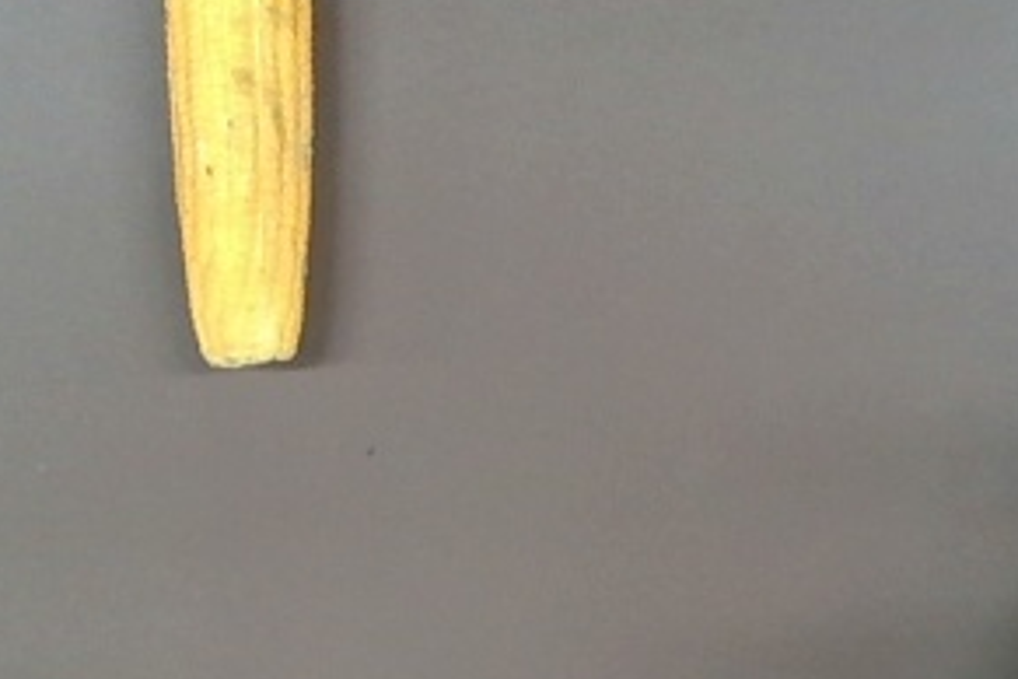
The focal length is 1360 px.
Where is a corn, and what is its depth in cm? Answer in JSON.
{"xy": [243, 12], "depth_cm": 46.7}
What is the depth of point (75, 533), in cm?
55.9
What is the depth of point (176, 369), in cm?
54.1
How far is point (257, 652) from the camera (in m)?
0.571
